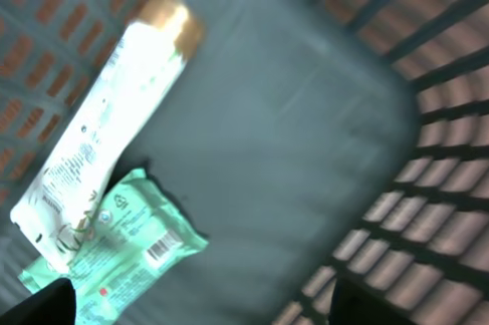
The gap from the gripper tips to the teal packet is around 6.4 inches.
